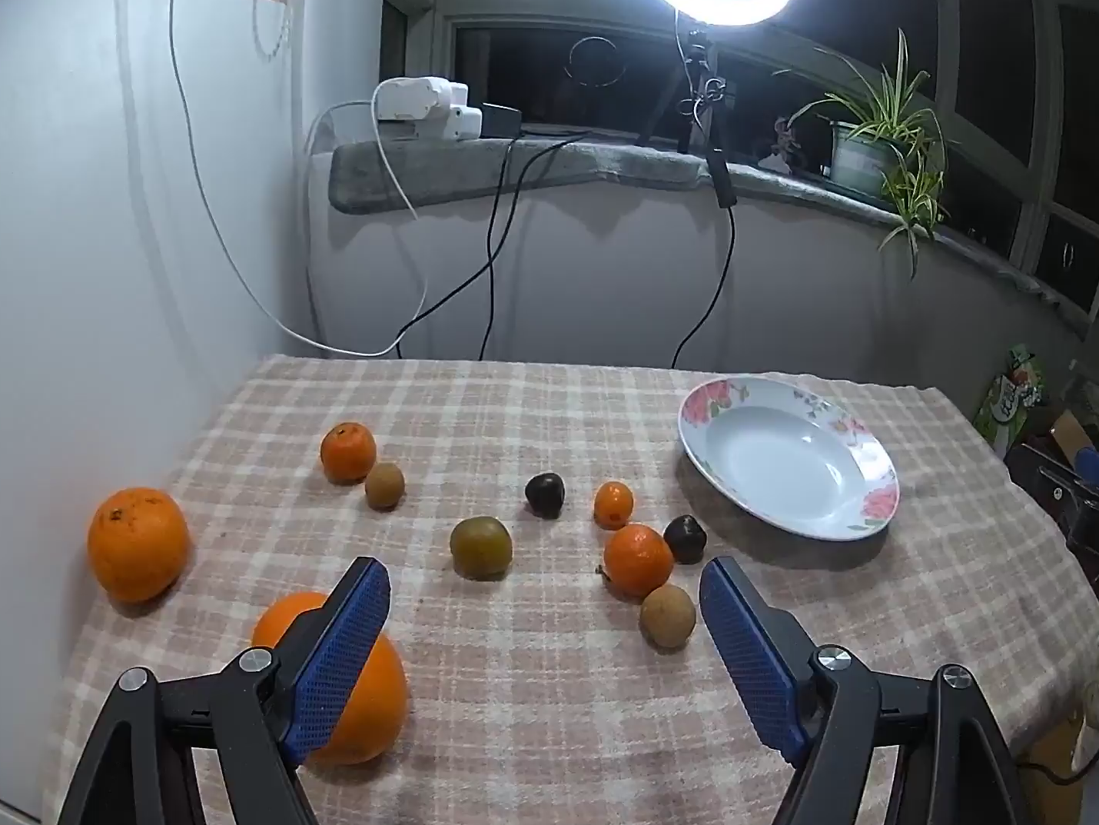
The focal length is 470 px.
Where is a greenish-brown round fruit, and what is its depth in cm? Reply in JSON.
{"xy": [482, 547], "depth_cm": 24.2}
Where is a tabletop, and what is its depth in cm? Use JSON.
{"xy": [555, 733], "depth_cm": 18.0}
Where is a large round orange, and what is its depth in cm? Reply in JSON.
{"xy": [378, 703], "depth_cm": 14.8}
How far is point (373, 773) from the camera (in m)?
0.155
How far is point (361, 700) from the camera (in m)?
0.142
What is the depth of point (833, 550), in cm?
26.6
